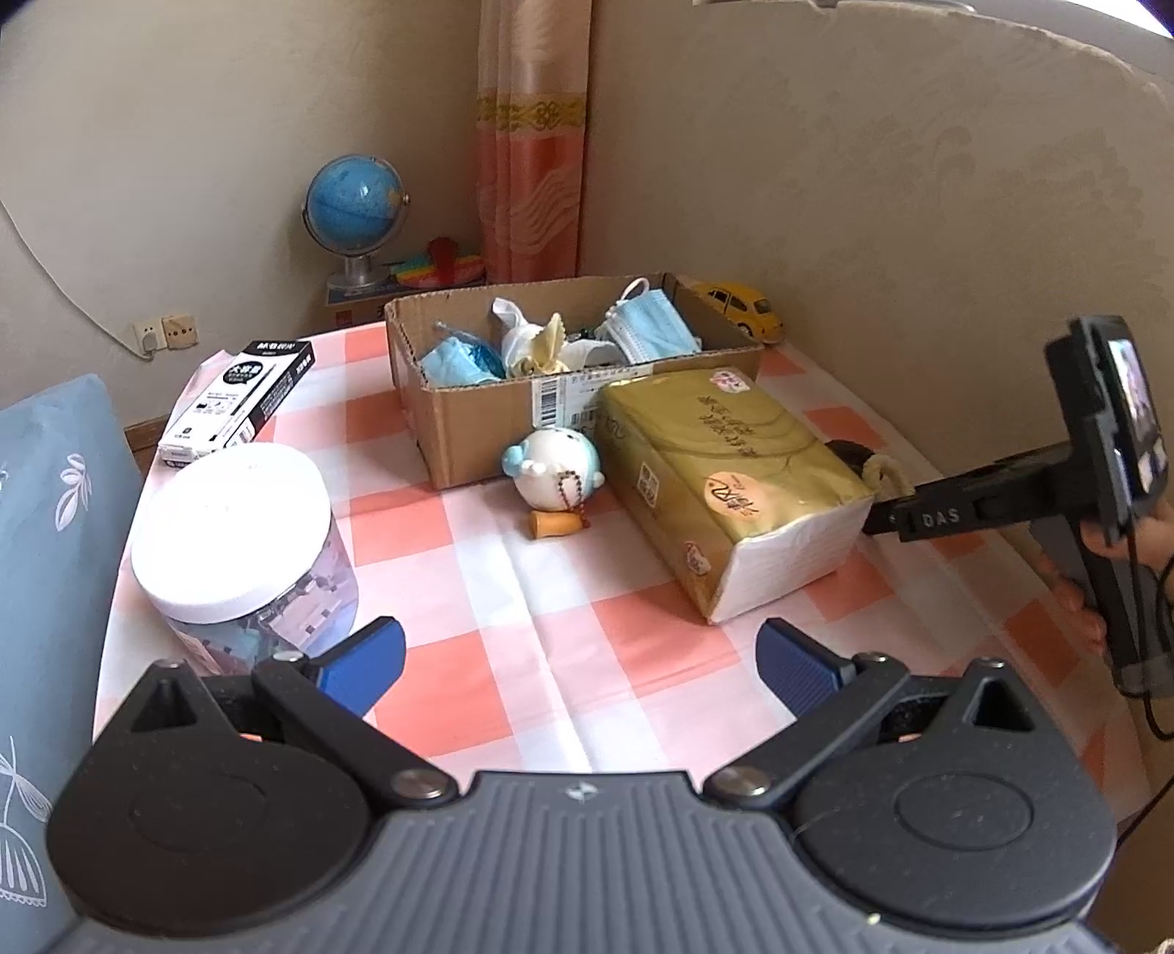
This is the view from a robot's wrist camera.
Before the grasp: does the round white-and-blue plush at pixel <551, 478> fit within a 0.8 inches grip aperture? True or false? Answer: False.
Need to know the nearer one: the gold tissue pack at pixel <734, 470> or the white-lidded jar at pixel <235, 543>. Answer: The white-lidded jar.
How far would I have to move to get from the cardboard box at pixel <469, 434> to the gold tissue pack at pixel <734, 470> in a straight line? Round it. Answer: 6 inches.
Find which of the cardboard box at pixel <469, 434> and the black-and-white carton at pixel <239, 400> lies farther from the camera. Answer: The black-and-white carton.
